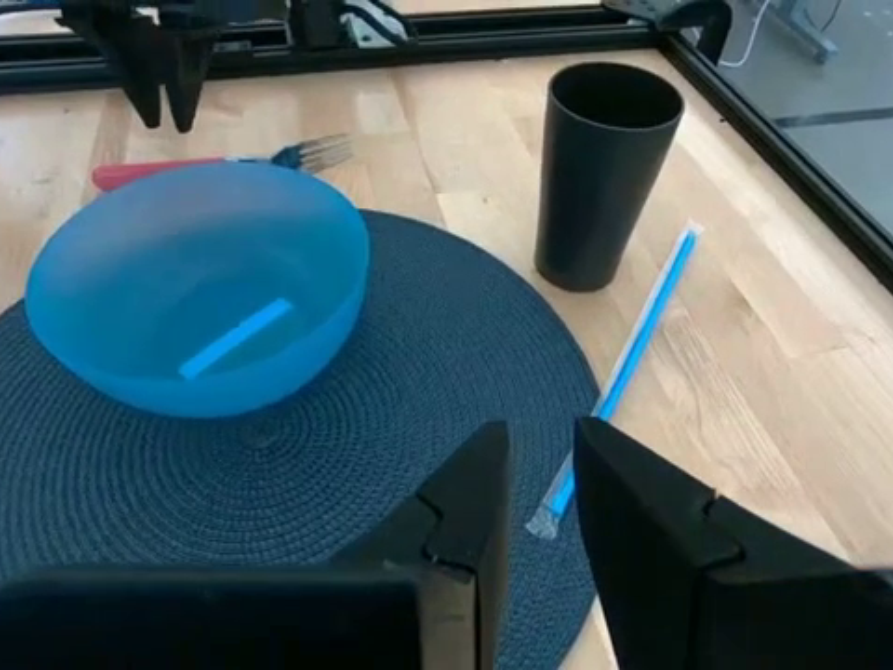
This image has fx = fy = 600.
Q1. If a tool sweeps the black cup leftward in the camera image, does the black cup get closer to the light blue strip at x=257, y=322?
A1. yes

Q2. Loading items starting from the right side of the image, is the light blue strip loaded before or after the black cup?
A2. after

